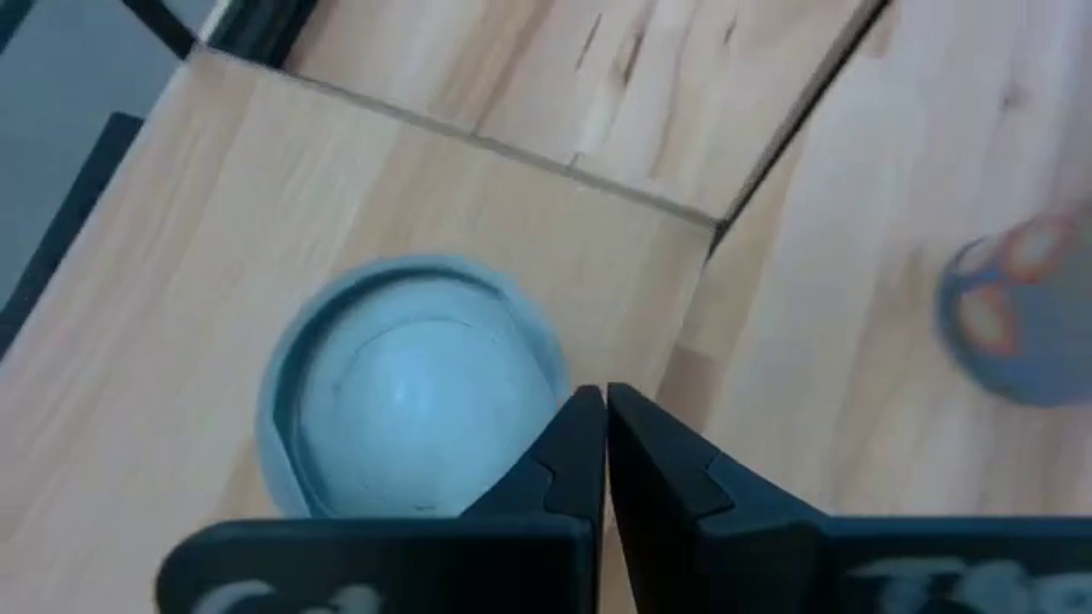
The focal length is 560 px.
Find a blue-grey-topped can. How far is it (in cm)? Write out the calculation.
Location: (415, 386)
Endpoints: (263, 386), (569, 386)
Span in the image = 569 - 263 = 306 px
Physical span ≈ 6.2 cm
Distance from the camera = focal length · physical span / span in the image = 560 · 6.2 / 306 = 11.3 cm
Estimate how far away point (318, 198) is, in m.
0.185
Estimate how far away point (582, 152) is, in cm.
23.2
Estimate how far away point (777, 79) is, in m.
0.235
